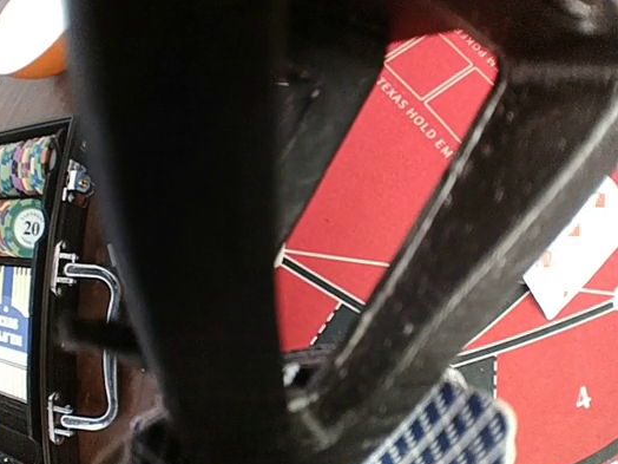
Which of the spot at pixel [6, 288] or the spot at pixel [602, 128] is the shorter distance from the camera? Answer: The spot at pixel [602, 128] is in front.
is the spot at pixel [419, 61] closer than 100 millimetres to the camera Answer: No
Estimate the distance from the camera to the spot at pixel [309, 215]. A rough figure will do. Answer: Its depth is about 216 millimetres.
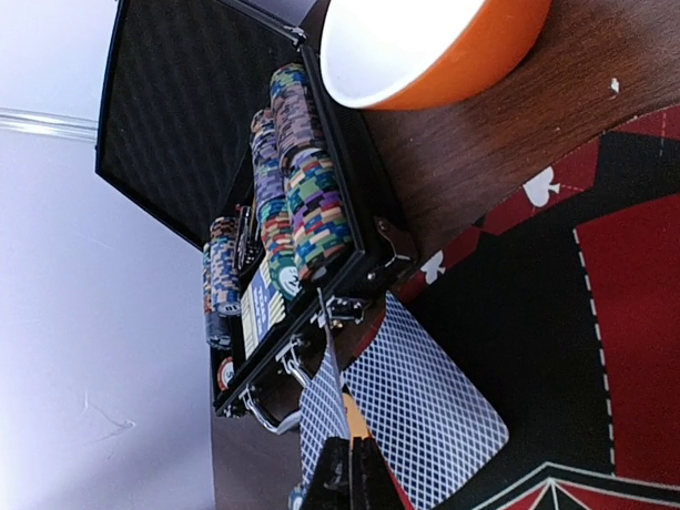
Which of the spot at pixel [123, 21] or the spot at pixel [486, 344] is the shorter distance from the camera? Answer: The spot at pixel [486, 344] is in front.
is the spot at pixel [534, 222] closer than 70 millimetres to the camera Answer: No
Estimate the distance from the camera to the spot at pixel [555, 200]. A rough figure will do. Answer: Its depth is about 109 millimetres.
